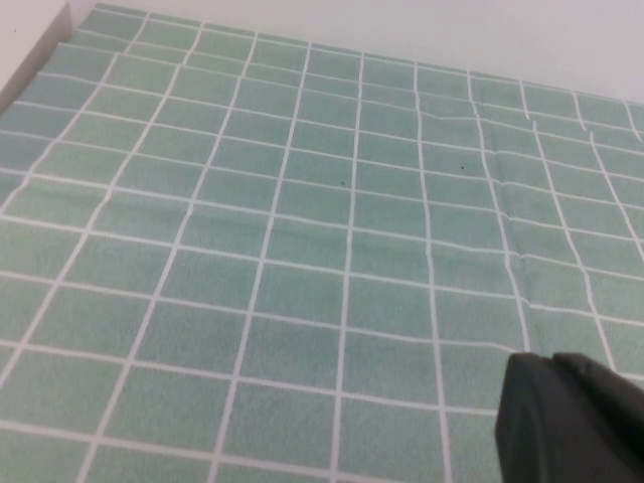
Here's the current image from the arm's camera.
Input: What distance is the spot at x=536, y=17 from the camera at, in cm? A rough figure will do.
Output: 56
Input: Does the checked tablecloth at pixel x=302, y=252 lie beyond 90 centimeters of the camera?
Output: nope
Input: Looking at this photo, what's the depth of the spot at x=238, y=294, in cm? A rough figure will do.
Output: 34
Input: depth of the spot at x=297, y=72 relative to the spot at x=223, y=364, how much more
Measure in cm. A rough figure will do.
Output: 24
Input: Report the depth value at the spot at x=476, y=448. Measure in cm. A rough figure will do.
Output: 28
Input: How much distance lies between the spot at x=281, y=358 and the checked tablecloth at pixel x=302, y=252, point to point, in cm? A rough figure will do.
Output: 8
